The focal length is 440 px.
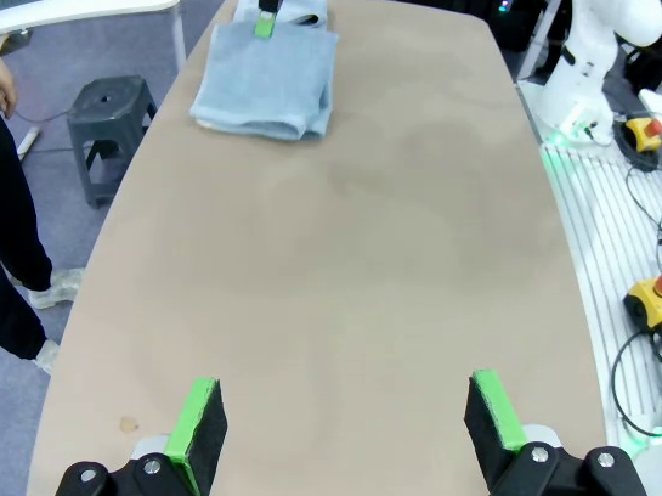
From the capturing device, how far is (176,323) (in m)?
0.43

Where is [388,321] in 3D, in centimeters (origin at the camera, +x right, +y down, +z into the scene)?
(5.9, 7.6, 45.1)

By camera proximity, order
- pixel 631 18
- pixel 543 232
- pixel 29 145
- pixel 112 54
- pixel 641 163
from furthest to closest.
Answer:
pixel 112 54
pixel 29 145
pixel 641 163
pixel 631 18
pixel 543 232

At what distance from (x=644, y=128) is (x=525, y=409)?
877 mm

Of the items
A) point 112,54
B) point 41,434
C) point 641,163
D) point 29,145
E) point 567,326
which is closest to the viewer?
point 41,434

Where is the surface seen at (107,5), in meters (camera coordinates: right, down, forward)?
(-0.550, -0.598, 0.870)

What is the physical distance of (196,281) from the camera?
46.0 cm

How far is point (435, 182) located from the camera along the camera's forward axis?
0.57 metres

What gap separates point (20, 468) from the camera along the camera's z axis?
40.01 inches

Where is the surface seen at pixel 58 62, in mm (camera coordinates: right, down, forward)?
(-1717, -1179, 2235)

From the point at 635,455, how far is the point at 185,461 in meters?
0.68

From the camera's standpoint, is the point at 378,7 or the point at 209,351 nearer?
the point at 209,351

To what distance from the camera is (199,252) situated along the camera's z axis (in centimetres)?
48.2

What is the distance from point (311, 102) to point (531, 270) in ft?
1.20

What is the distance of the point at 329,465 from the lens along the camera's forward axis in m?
0.36

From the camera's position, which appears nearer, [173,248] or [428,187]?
[173,248]

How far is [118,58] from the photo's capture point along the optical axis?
7.356ft

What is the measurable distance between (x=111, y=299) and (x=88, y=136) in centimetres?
118.2

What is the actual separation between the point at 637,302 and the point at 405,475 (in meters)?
0.54

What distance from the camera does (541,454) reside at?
0.09 meters

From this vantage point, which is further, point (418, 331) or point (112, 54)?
point (112, 54)

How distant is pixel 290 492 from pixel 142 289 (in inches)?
10.28

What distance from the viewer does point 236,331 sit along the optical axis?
432mm
